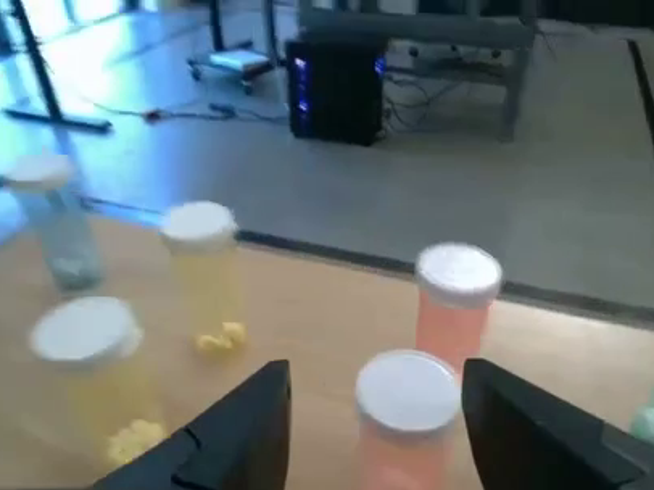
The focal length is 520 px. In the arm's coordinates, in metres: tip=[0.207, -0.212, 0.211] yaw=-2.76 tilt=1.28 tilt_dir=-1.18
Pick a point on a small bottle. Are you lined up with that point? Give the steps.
Small bottle: pixel (409, 394)
Going straight down, the gripper lands at: (385, 438)
Gap right in the picture: about 0.007 m
Gap up in the picture: about 0.010 m
Picture right, in the arm's axes = (cos(yaw), sin(yaw)) = (cos(-2.76), sin(-2.76)) = (-0.928, -0.372)
Picture up, in the arm's axes = (-sin(yaw), cos(yaw)) = (0.372, -0.928)
Move = gap right * picture right + gap up * picture up = 0.007 * (-0.928, -0.372) + 0.010 * (0.372, -0.928) = (-0.003, -0.012) m
New position = tip + move = (0.207, -0.212) + (-0.003, -0.012) = (0.204, -0.224) m
Length of the move = sqrt((-0.003)^2 + (-0.012)^2) = 0.012 m
Lined up (within 0.02 m)? 0.012 < 0.02, so yes
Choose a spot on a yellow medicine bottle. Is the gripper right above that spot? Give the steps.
Yellow medicine bottle: pixel (87, 336)
Going straight down, the gripper lands at: (385, 438)
Gap right in the picture: about -0.080 m
Gap up in the picture: about 0.031 m
Picture right, in the arm's axes = (cos(yaw), sin(yaw)) = (cos(-2.76), sin(-2.76)) = (-0.928, -0.372)
Picture up, in the arm's axes = (-sin(yaw), cos(yaw)) = (0.372, -0.928)
Move = gap right * picture right + gap up * picture up = -0.080 * (-0.928, -0.372) + 0.031 * (0.372, -0.928) = (0.086, 0.001) m
New position = tip + move = (0.207, -0.212) + (0.086, 0.001) = (0.293, -0.211) m
Length of the move = sqrt(0.086^2 + 0.001^2) = 0.086 m
Lined up (within 0.02 m)? 0.086 >= 0.02, so no
